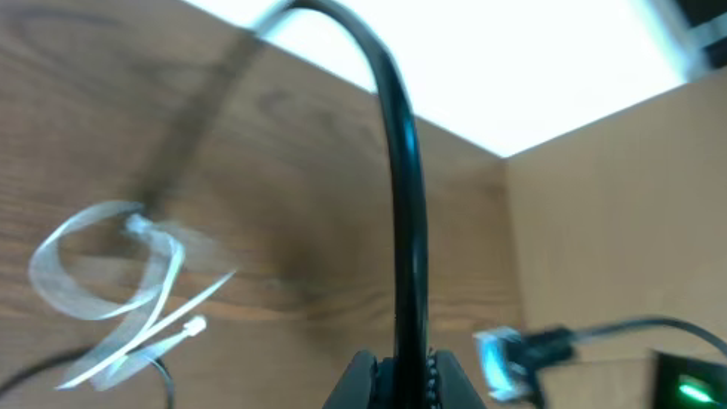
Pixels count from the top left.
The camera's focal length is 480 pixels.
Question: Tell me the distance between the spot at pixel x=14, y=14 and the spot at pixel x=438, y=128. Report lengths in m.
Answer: 0.589 meters

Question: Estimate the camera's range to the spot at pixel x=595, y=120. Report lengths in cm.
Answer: 83.4 centimeters

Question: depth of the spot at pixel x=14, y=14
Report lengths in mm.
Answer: 436 millimeters

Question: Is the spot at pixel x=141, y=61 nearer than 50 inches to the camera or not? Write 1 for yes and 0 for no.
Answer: 1

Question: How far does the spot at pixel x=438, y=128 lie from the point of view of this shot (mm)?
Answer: 838 millimeters

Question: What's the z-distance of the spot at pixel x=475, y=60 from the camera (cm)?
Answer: 66.7 centimeters

